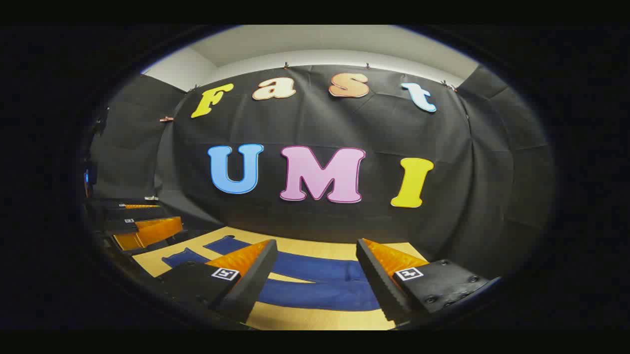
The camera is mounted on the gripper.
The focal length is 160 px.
Taking depth into account, what's the distance between the spot at (237, 186) and the spot at (217, 85)? Give it in cm. Answer in JSON. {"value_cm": 74.0}
100 cm: is the spot at (397, 90) farther than that from the camera? Answer in JSON. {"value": false}
how far between the spot at (277, 195) and the spot at (431, 90)
Give it in cm. Answer in JSON. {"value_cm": 112.4}
